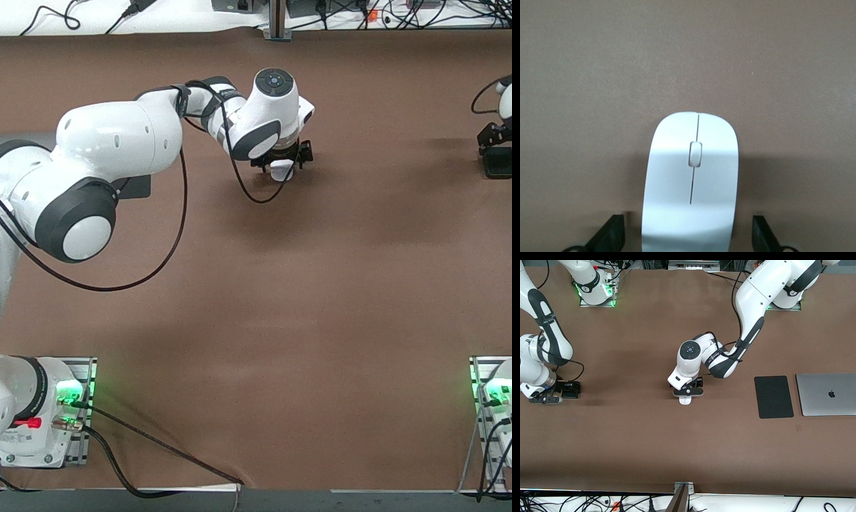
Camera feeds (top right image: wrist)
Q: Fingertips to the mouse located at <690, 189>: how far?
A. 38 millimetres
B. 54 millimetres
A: A
